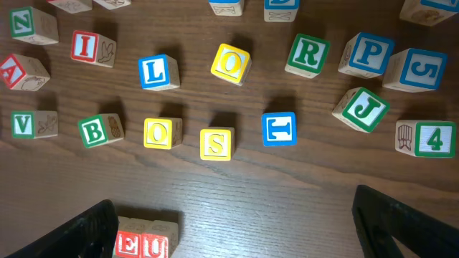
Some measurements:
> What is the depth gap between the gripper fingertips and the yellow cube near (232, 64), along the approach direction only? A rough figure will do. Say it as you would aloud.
six inches
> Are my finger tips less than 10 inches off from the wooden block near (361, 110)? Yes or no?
yes
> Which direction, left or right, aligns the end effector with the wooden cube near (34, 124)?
left
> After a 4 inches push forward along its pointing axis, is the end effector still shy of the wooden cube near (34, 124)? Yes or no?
yes
